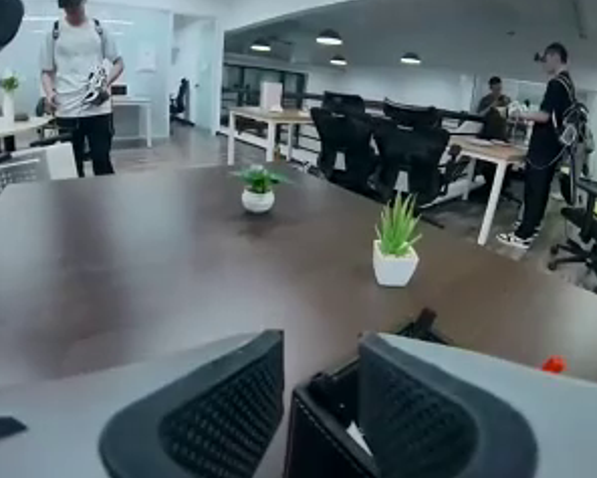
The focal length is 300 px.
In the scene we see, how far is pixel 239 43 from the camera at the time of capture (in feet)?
16.590

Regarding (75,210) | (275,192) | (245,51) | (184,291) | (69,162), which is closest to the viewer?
(184,291)

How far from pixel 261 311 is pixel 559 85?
2707mm

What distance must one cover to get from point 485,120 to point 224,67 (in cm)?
459.1

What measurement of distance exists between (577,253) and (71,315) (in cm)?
289.8

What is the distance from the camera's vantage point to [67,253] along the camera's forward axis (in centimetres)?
40.8

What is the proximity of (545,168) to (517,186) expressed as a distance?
1848mm

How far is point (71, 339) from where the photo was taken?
0.909ft

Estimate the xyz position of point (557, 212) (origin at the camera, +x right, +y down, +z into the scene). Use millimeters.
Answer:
(3188, -209, 3029)

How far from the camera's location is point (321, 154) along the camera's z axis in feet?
8.245

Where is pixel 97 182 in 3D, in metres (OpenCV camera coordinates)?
(-0.500, -0.125, 0.678)

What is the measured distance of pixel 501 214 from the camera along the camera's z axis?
113.39 inches

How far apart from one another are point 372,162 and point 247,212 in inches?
75.30

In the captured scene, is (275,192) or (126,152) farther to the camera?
(126,152)

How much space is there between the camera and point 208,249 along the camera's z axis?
46.9 centimetres

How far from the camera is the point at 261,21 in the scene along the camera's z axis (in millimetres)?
4151

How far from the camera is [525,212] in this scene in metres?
2.168

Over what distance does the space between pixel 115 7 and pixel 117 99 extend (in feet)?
5.892

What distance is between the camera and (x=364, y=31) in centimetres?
442.5

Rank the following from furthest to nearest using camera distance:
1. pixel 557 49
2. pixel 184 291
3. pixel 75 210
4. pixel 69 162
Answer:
1. pixel 557 49
2. pixel 69 162
3. pixel 75 210
4. pixel 184 291

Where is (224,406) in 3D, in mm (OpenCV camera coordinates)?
(-19, 42, 73)

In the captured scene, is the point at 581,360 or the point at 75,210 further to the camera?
the point at 75,210

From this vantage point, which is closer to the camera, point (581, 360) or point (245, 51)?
point (581, 360)
